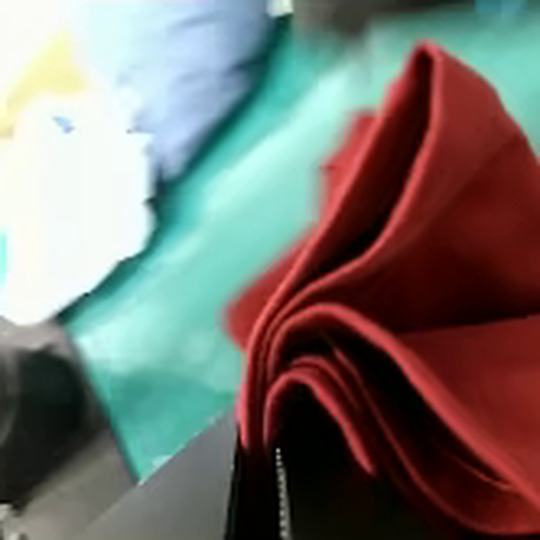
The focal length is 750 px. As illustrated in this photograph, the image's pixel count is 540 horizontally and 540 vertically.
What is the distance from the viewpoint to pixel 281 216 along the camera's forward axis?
55.0 cm

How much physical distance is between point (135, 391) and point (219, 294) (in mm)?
114

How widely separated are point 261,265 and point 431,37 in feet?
0.623

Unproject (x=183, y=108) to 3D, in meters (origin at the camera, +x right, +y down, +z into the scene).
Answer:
(-0.072, -0.135, 0.629)

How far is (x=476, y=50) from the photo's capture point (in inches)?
18.89

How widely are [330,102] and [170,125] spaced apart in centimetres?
15.6

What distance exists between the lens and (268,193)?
1.853 ft

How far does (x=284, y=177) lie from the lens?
1.829ft

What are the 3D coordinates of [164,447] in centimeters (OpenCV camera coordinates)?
(-8.2, 13.7, 56.6)

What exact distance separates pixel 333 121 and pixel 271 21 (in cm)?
12.3

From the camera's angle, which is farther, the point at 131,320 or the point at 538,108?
the point at 131,320

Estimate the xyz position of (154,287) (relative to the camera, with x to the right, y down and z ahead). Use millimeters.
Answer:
(-97, 15, 620)

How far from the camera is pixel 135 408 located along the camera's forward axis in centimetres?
60.0

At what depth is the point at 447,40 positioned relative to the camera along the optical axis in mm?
496

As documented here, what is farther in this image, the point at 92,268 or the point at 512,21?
the point at 92,268

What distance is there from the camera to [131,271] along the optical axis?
0.643 metres

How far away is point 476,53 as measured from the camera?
479mm

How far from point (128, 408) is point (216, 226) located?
6.57 inches

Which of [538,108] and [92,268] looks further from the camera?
[92,268]

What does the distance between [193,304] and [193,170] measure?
0.383ft

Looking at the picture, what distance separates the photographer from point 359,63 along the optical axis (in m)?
0.532
